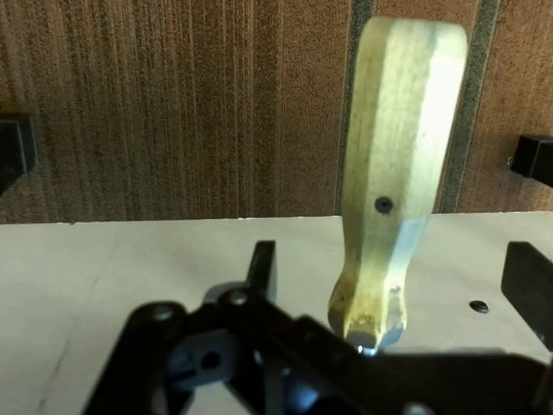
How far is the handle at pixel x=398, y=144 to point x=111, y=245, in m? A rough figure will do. 0.30 metres.
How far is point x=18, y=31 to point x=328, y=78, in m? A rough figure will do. 0.61 metres.
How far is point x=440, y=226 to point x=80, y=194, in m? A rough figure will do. 0.80 metres.
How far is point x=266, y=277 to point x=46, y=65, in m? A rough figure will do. 0.89 metres.
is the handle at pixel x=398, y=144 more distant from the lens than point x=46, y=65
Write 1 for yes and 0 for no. 0
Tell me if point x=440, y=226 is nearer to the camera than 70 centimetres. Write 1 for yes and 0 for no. 1
